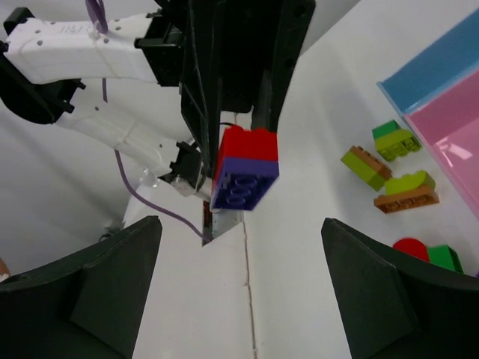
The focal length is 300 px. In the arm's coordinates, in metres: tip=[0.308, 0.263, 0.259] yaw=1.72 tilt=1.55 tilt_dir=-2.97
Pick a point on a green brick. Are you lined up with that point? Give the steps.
Green brick: at (443, 256)
Where the gripper would land if lowered straight down: (428, 319)
Offset right in the image ≈ 0.042 m
Offset up in the image ≈ 0.044 m
Image right, in the arm's axes = (cos(yaw), sin(yaw)) = (cos(1.72), sin(1.72)) = (-0.149, 0.989)
Image up, in the arm's axes = (-sin(yaw), cos(yaw)) = (-0.989, -0.149)
Move = offset right · image right + offset up · image up = 0.042 · (-0.149, 0.989) + 0.044 · (-0.989, -0.149) = (-0.050, 0.035) m
Target = tip + move = (0.308, 0.263) + (-0.050, 0.035) = (0.258, 0.298) m
Length of the move = √((-0.050)² + 0.035²) = 0.061 m
Lined up (within 0.02 m)? 0.061 ≥ 0.02, so no
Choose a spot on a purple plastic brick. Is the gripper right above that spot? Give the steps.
Purple plastic brick: at (245, 179)
Where the gripper would land if lowered straight down: (428, 319)
Offset right in the image ≈ 0.000 m
Offset up in the image ≈ 0.032 m
Image right, in the arm's axes = (cos(yaw), sin(yaw)) = (cos(1.72), sin(1.72)) = (-0.149, 0.989)
Image up, in the arm's axes = (-sin(yaw), cos(yaw)) = (-0.989, -0.149)
Move = offset right · image right + offset up · image up = 0.000 · (-0.149, 0.989) + 0.032 · (-0.989, -0.149) = (-0.032, -0.005) m
Target = tip + move = (0.308, 0.263) + (-0.032, -0.005) = (0.276, 0.258) m
Length of the move = √((-0.032)² + (-0.005)²) = 0.032 m
Lined up (within 0.02 m)? 0.032 ≥ 0.02, so no
